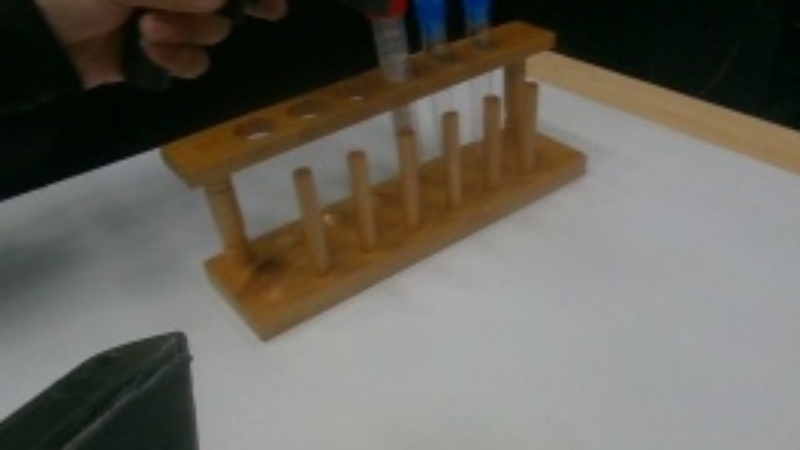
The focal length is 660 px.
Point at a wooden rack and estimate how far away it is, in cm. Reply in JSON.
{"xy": [282, 273], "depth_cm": 35.0}
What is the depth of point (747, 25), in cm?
138.0
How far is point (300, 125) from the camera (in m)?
0.325
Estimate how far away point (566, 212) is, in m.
0.402
